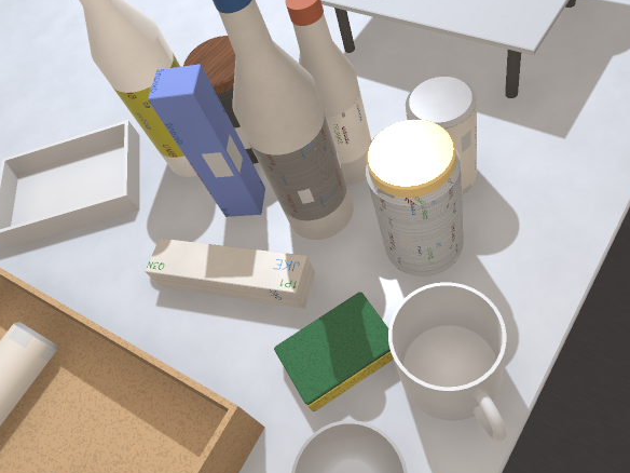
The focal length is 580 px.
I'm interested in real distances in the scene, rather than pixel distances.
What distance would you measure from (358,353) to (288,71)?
25.7 centimetres

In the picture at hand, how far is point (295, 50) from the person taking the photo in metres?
0.81

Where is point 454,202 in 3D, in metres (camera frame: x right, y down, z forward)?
(0.121, -0.029, 0.499)

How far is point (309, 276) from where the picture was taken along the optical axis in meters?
0.60

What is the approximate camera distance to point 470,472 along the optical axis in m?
0.48

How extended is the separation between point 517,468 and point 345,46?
858 mm

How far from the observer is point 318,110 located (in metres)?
0.51

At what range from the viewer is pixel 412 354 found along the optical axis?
0.54m

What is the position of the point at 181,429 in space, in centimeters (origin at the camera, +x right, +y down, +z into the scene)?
(-13.0, 18.8, 56.1)

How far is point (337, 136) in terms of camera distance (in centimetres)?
60.0

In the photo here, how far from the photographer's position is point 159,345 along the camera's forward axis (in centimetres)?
61.9

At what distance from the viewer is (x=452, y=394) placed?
0.44 meters

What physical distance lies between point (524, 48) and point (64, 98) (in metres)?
0.67

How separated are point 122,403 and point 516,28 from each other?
566 mm

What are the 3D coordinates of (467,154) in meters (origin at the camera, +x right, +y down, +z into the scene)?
(0.152, -0.081, 0.574)

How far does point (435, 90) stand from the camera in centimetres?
55.1
